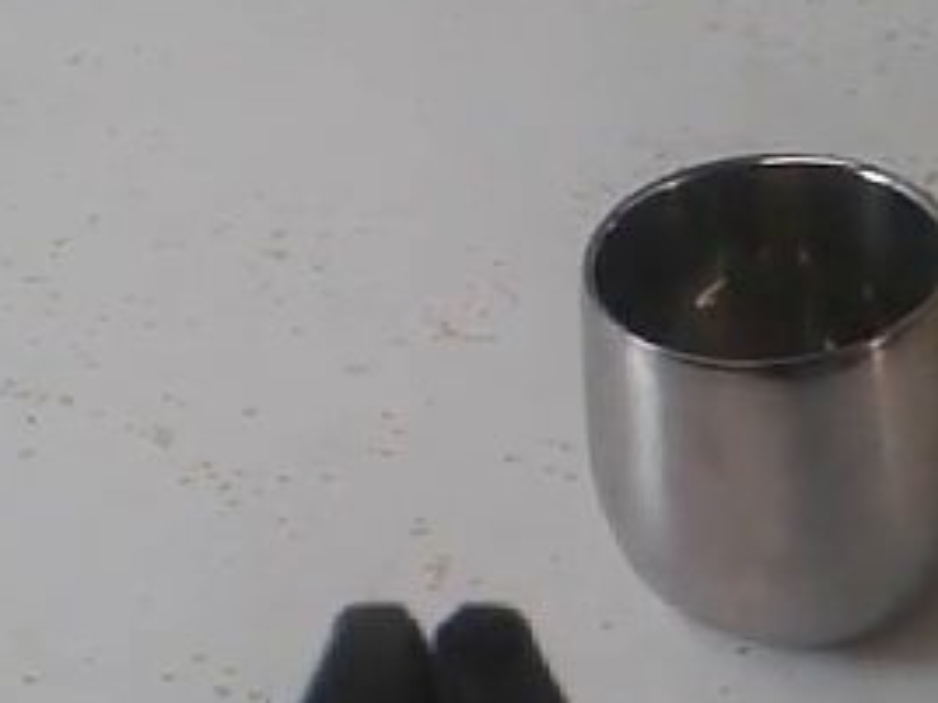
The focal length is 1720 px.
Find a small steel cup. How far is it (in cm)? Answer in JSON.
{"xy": [778, 393], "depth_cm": 28.2}
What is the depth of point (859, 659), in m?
0.317
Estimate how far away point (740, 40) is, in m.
0.531
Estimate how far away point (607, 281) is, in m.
0.318
